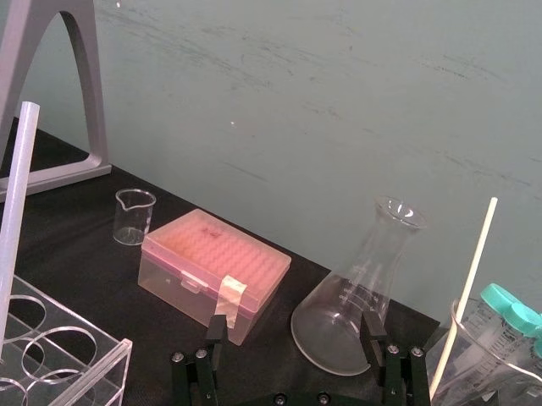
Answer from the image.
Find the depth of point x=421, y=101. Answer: 22.2 inches
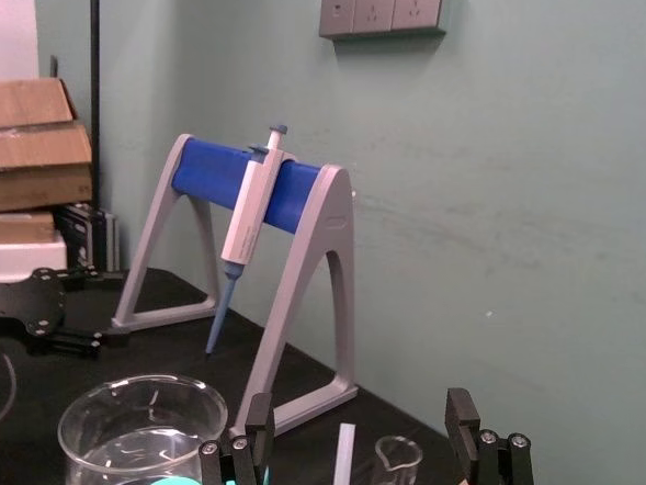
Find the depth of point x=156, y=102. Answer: 54.8 inches
